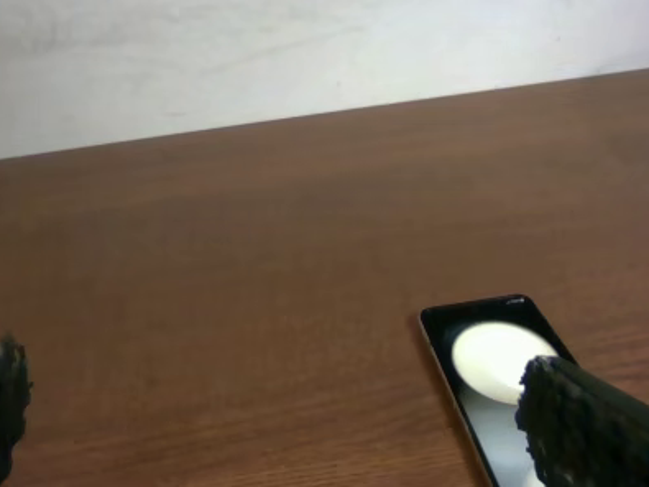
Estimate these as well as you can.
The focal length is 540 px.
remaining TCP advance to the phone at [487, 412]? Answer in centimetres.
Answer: about 12 cm
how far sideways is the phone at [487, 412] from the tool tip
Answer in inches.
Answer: right: 4 in
